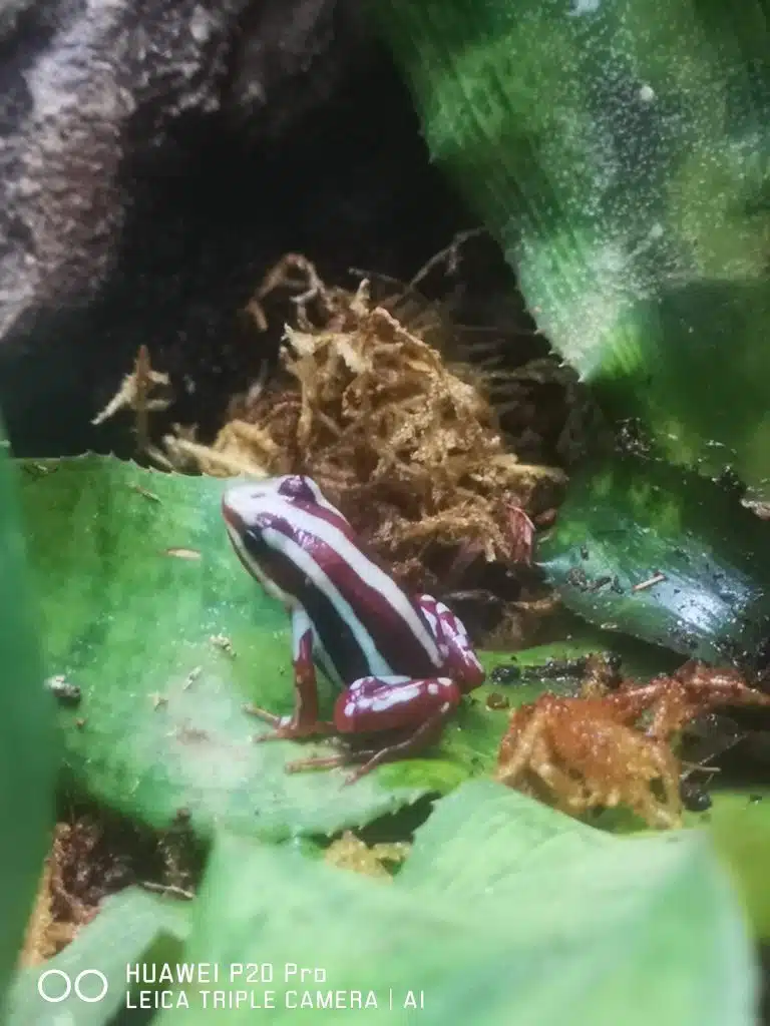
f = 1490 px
Along the camera's viewing axis, the speckled green leaf at <178, 670> is 4 inches out.
The camera sees pixel <590, 142> at a depth of 4 inches.
Measured from the camera, pixel <326, 566> is 5 inches away.
